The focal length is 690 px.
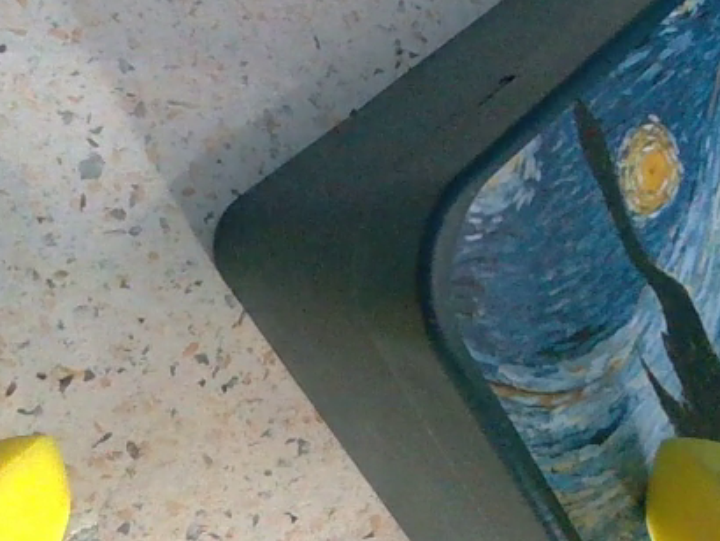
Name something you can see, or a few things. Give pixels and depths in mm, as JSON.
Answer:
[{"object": "tin", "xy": [362, 313], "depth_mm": 88}]

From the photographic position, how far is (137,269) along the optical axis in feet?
0.428

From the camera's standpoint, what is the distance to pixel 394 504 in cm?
15.1

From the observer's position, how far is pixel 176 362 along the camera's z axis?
0.136 metres

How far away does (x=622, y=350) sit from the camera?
90 millimetres

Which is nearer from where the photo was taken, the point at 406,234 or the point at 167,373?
the point at 406,234

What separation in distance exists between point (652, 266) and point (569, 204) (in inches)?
0.70

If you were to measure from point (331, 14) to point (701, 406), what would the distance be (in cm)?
10.6

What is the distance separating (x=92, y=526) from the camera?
0.130 meters

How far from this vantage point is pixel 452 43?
158 mm

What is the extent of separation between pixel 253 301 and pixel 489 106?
62 millimetres

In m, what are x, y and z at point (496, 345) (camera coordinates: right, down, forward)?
(0.015, 0.008, 0.078)

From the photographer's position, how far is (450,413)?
0.277 ft

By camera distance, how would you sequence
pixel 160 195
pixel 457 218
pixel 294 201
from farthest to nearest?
pixel 160 195 > pixel 294 201 > pixel 457 218

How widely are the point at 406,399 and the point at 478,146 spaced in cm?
3.6

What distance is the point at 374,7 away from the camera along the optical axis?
0.505ft

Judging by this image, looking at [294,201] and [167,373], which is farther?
[167,373]

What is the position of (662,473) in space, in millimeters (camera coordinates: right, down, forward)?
(40, 26, 92)
